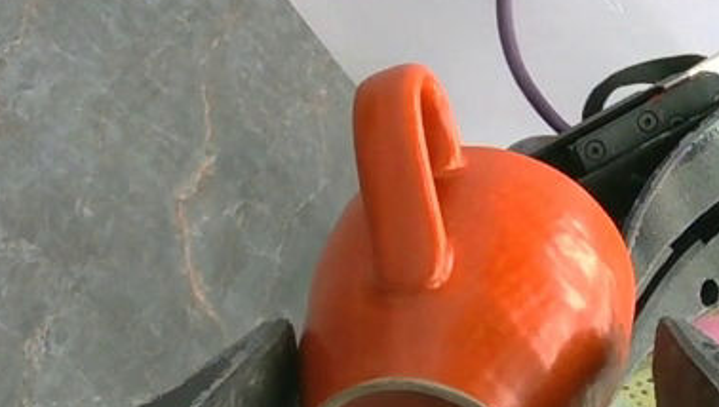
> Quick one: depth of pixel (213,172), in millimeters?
About 552 mm
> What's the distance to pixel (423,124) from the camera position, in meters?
About 0.142 m
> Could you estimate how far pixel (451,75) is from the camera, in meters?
About 0.774 m
